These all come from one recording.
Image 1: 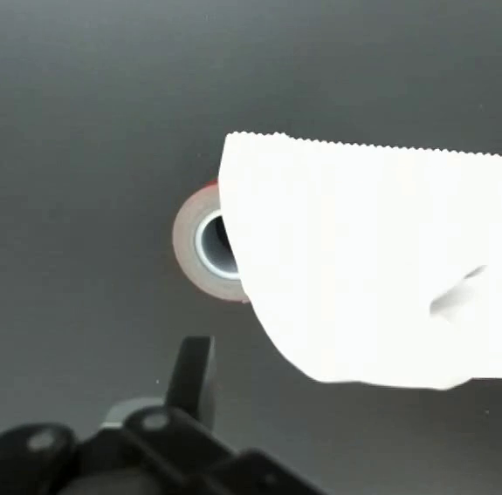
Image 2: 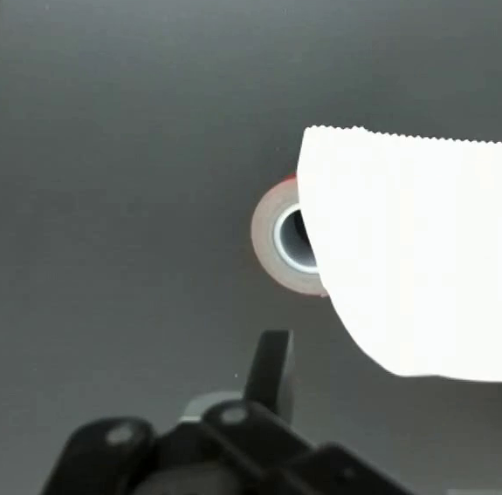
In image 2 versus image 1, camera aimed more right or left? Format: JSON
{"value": "left"}
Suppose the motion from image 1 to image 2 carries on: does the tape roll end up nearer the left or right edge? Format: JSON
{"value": "right"}
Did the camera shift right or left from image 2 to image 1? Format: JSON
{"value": "right"}
